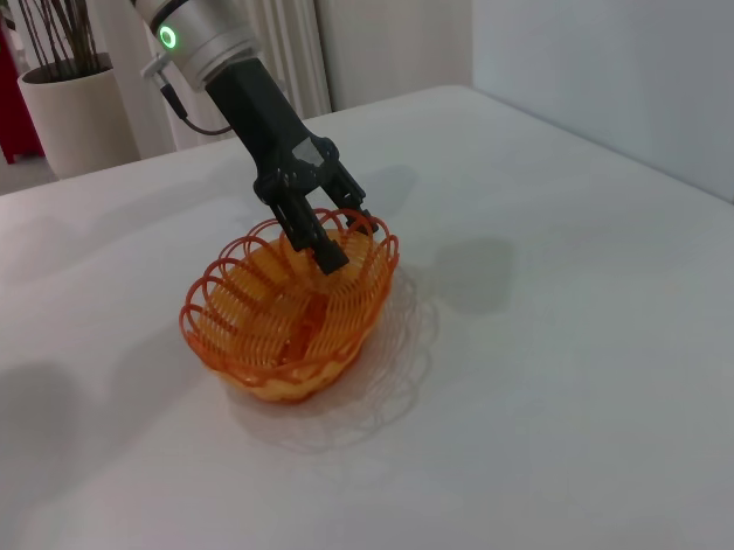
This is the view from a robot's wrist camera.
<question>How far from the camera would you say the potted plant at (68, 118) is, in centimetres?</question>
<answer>around 184 cm</answer>
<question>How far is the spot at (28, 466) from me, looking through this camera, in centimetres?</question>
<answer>around 39 cm</answer>
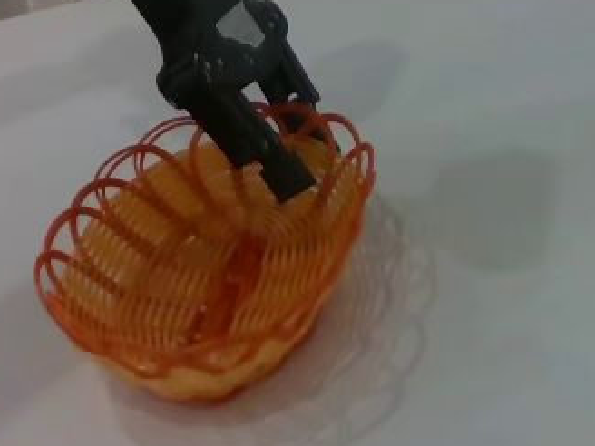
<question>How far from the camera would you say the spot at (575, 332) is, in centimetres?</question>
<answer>around 41 cm</answer>
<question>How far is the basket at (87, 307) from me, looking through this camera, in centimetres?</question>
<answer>around 44 cm</answer>
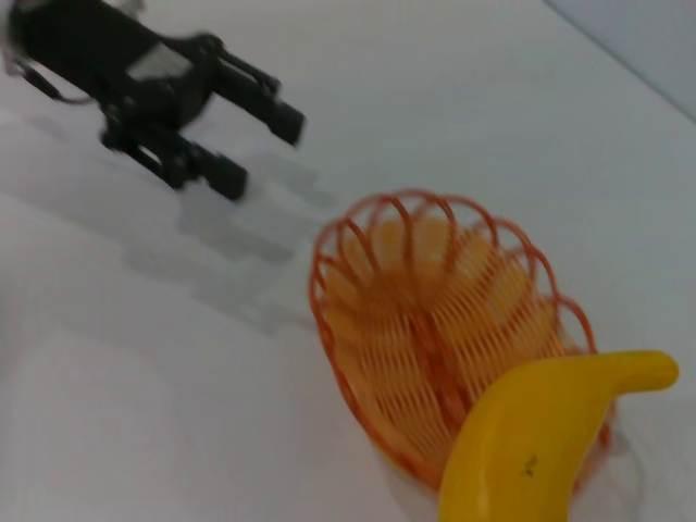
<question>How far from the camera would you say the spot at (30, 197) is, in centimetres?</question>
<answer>around 44 cm</answer>
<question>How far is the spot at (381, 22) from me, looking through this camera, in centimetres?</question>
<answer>around 60 cm</answer>
